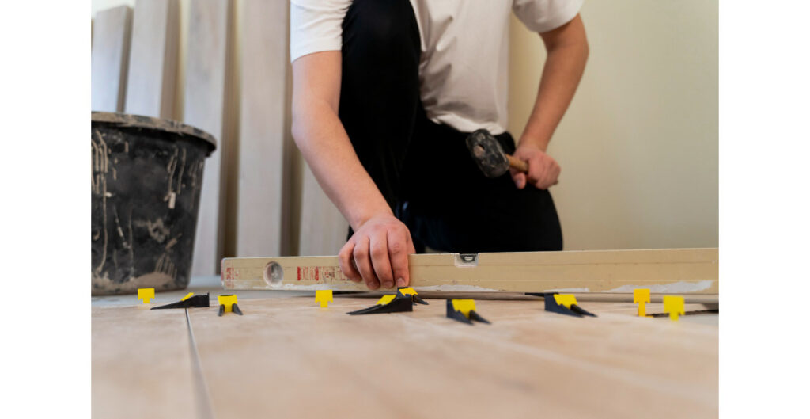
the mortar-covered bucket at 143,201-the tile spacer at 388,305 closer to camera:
The tile spacer
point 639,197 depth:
130.3 cm
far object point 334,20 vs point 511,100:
Point 511,100
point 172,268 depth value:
114.4 cm
